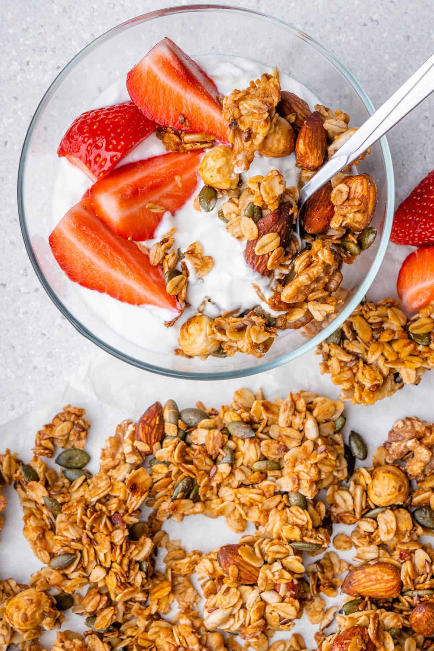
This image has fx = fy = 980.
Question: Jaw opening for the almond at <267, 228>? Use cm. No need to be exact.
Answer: 1 centimeter

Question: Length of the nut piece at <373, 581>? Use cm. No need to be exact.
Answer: 2 centimeters

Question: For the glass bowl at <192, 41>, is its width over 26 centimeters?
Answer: Nope

